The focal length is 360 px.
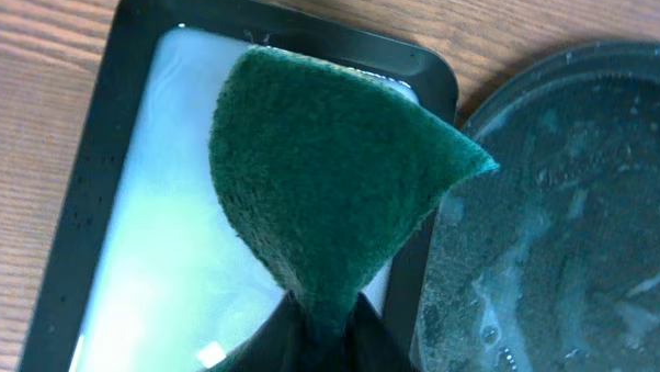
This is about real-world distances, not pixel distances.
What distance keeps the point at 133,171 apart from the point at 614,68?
0.332 m

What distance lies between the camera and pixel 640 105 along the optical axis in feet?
0.868

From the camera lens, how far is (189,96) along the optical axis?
212 mm

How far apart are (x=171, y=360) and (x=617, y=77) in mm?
357

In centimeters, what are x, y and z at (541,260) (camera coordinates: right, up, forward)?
(14.4, -5.1, 24.5)

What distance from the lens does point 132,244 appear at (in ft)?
0.665

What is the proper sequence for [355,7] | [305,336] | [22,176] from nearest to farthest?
1. [305,336]
2. [22,176]
3. [355,7]

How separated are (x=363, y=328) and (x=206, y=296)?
16.3cm

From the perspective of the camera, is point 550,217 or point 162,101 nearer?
point 162,101

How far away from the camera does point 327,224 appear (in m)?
0.077

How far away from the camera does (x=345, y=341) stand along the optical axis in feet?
0.251

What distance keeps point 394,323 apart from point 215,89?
17.6 centimetres

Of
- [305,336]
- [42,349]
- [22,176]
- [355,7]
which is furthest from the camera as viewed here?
[355,7]

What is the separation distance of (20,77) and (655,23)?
442mm

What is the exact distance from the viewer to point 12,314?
7.58 inches

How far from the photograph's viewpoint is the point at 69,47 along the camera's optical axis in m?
0.205

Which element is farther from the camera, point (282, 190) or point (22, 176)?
point (22, 176)

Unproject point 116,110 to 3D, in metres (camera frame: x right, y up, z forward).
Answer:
(-0.116, 0.041, 0.190)

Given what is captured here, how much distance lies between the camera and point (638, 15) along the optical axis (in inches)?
10.83

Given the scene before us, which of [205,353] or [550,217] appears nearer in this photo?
[205,353]

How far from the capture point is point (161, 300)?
20.4 cm

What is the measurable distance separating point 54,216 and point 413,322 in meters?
0.213

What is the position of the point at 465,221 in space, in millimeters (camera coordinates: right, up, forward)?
(90, -23, 237)
